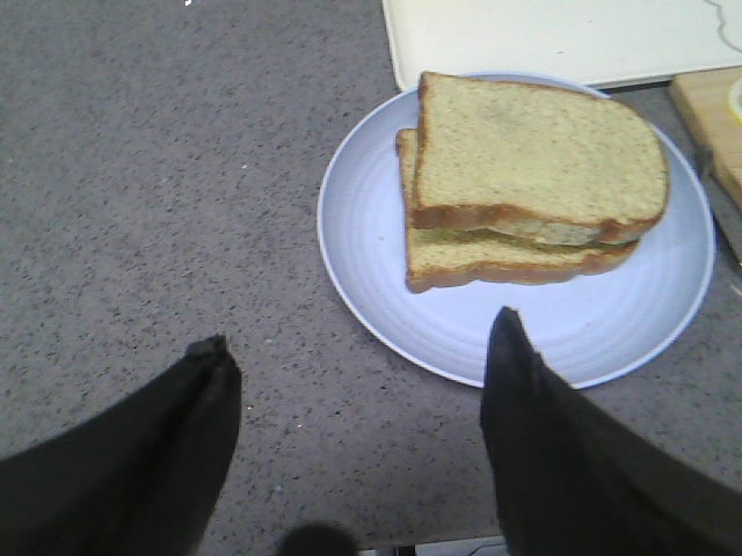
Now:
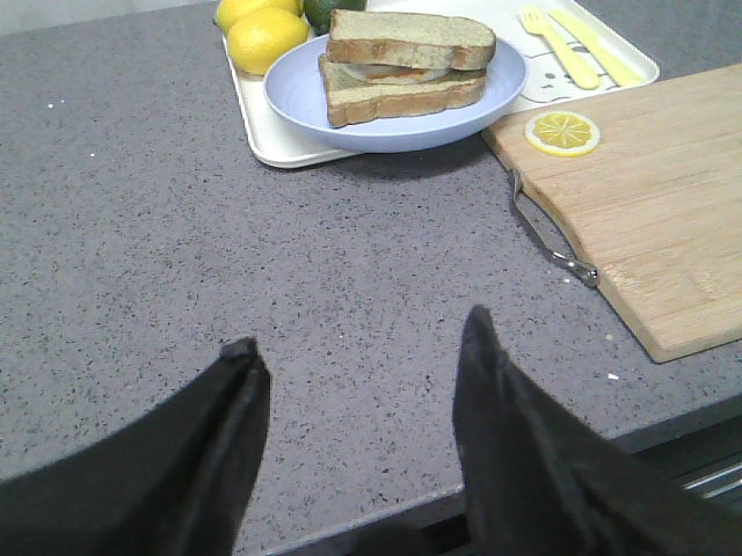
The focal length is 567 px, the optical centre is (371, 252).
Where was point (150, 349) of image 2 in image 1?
[287, 303]
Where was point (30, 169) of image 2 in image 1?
[173, 76]
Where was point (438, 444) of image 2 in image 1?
hidden
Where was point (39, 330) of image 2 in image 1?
[184, 264]
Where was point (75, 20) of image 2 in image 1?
out of view
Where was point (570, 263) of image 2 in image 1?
out of view
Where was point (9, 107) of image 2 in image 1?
out of view
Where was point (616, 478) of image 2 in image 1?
on the gripper
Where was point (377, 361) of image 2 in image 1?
hidden
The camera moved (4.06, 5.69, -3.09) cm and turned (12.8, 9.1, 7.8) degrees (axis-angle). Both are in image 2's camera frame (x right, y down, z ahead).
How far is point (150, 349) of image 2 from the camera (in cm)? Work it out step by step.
Match in image 1: (287, 303)
Lens distortion: small
Corrected for the turn = (287, 303) rotated by (-12.8, -9.1, -7.8) degrees = (203, 459)
Shift in y = 459 − 349 = 110 px
Pixels from centre = 459 − 252 = 207 px
Depth = (focal length × move down − pixels from centre × move ahead) / shift = (567 × 5.69 − 207 × (-3.09)) / 110 = (3226.23 − (-639.63)) / 110 = 3865.86 / 110 = 35.1 cm
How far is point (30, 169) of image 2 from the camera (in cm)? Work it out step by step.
Match in image 1: (173, 76)
Lens distortion: small
Corrected for the turn = (173, 76) rotated by (-12.8, -9.1, -7.8) degrees = (61, 235)
Shift in y = 235 − 169 = 66 px
Pixels from centre = 235 − 252 = -17 px
Depth = (focal length × move down − pixels from centre × move ahead) / shift = (567 × 5.69 − (-17) × (-3.09)) / 66 = (3226.23 − 52.53) / 66 = 3173.7 / 66 = 48.1 cm
